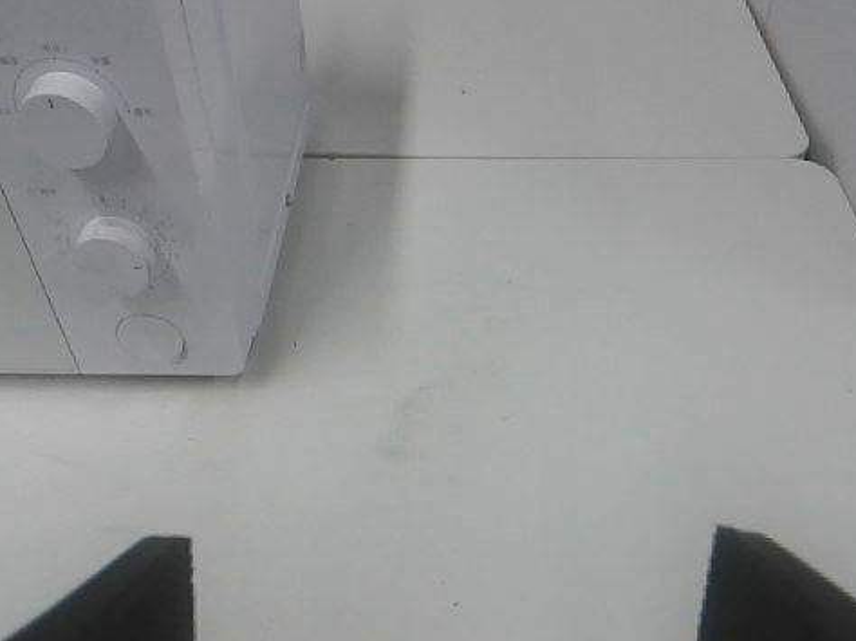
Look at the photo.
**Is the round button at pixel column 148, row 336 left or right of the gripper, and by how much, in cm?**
15.3 cm to the left

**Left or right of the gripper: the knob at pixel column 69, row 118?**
left

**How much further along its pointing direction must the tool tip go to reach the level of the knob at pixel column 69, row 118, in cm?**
28.8 cm

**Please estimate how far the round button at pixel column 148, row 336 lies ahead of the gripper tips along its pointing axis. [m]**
0.360 m

